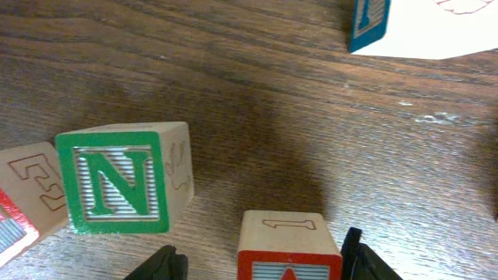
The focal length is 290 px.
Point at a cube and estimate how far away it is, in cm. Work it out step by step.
Location: (290, 259)
Opposite edges: (238, 263), (341, 263)
Size in the image = 341 − 238 = 103 px
Actual size ≈ 3.0 cm
Depth = focal length × actual size / size in the image = 290 × 3.0 / 103 = 8.4 cm
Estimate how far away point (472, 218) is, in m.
0.11
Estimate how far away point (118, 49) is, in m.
0.10
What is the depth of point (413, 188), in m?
0.11
